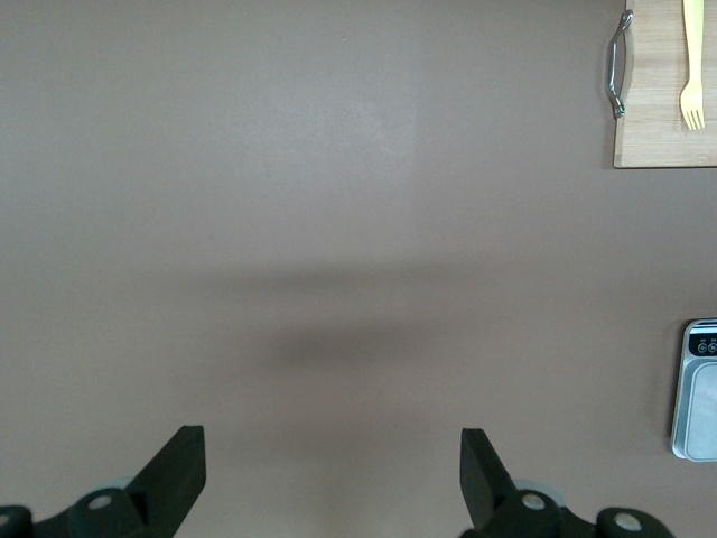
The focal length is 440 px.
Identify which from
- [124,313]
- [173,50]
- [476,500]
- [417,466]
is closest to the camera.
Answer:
[476,500]

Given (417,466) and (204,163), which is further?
(417,466)

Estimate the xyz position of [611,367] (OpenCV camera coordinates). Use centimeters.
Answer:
(34.3, 12.8, 59.2)

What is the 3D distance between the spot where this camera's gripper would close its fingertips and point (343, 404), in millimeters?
434

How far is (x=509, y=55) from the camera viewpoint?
1.663 feet

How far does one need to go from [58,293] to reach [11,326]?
0.250ft

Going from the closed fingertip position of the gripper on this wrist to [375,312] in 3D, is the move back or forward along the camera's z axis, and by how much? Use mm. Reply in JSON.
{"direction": "forward", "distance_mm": 397}

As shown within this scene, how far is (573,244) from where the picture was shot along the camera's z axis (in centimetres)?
55.6

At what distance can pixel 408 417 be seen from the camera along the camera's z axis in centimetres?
59.2

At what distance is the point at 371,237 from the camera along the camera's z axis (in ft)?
1.776

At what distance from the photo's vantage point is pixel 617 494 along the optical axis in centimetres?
63.3

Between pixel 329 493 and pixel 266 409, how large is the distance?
0.156 m

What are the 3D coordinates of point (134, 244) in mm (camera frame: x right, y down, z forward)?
(-278, -36, 529)

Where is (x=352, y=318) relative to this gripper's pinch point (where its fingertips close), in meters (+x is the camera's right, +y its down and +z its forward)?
(-0.002, -0.004, 0.397)

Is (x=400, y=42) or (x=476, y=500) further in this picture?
(x=400, y=42)

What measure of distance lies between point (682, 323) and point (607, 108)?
0.308 m

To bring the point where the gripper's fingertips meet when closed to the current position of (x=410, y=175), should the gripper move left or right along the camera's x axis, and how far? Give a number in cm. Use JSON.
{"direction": "right", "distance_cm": 6.9}

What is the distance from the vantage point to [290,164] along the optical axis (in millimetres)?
519

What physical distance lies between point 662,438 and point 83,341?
31.69 inches

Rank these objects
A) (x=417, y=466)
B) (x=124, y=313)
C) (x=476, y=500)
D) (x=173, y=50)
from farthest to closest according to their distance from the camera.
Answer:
1. (x=417, y=466)
2. (x=124, y=313)
3. (x=173, y=50)
4. (x=476, y=500)

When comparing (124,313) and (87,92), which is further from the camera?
(124,313)

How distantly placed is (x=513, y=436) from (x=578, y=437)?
95mm

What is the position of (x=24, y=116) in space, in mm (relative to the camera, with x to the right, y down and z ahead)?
(-388, -181, 494)

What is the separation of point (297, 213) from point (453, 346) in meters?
0.266

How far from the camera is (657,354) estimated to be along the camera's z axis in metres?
0.592

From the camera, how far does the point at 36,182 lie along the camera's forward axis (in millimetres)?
509

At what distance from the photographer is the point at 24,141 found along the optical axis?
0.500m
